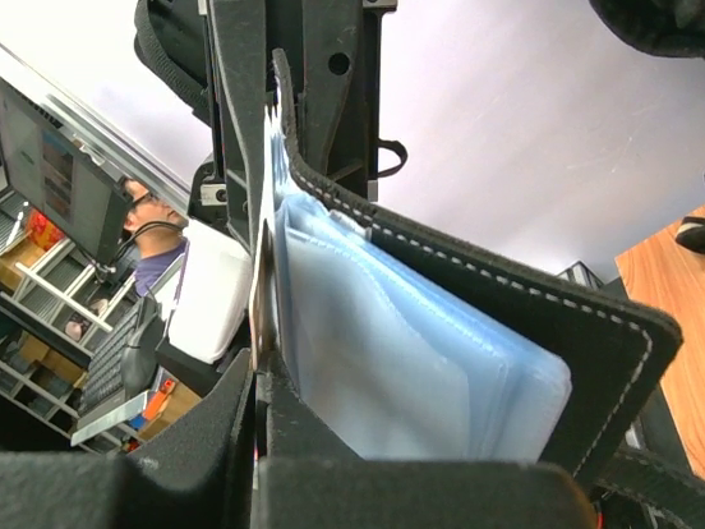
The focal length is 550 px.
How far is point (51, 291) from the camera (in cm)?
429.5
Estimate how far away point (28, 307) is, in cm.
431.0
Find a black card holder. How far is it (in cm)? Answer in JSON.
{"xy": [613, 337], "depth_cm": 9.1}
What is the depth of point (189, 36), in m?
0.29
